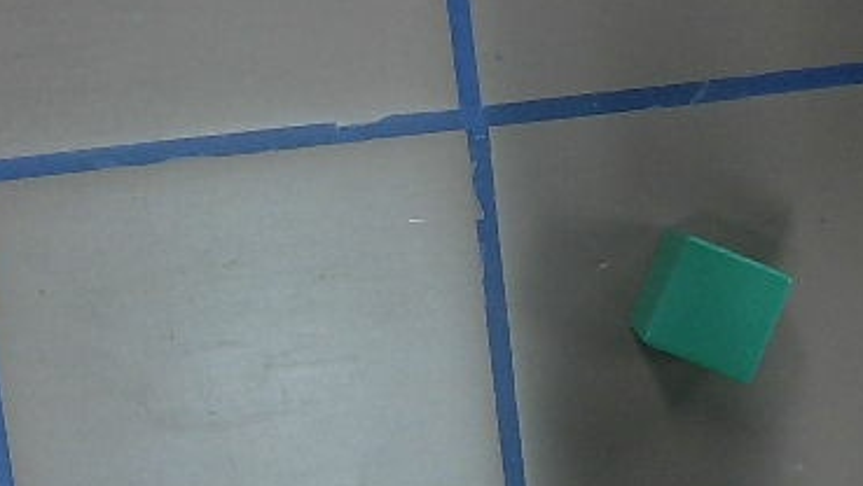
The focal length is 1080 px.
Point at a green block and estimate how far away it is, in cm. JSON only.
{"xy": [712, 304], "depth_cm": 44.8}
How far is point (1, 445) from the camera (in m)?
0.51
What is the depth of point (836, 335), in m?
0.50
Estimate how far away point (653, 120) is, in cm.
49.1
